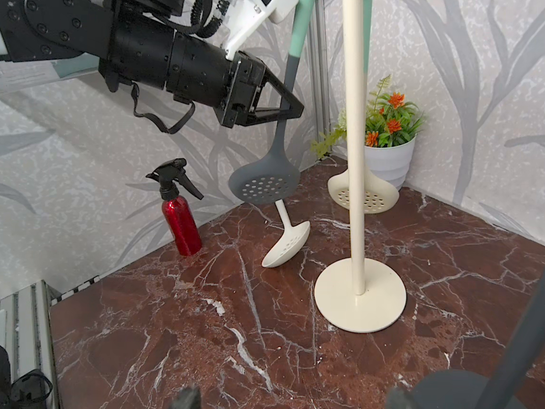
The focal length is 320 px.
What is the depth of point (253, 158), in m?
0.822
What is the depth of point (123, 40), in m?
0.287
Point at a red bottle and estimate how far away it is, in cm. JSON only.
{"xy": [168, 173], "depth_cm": 54.3}
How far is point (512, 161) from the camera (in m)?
0.555
